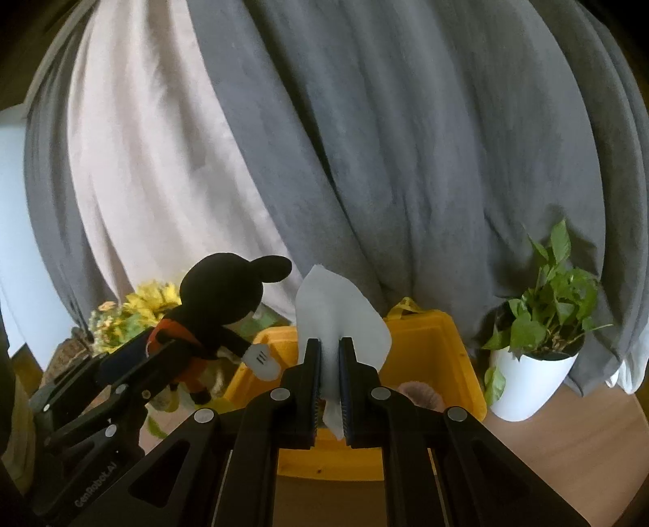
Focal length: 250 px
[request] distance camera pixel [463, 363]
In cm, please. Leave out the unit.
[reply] 24.0
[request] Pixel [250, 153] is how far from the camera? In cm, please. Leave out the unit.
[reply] 33.3
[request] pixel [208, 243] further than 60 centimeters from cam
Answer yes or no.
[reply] no
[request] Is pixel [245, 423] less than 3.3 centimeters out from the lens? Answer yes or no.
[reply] no
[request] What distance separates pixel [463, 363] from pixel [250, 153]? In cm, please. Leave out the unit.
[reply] 40.3
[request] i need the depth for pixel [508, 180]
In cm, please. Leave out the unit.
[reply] 26.6
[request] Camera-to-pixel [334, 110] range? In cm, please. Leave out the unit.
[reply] 25.4
